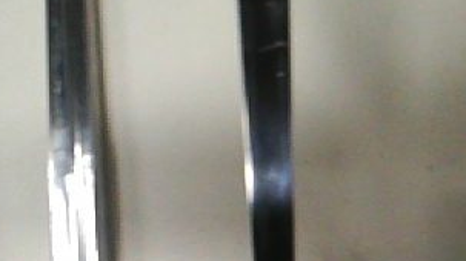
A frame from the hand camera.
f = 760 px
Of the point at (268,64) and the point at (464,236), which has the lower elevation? point at (464,236)
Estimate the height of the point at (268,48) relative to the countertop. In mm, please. 38
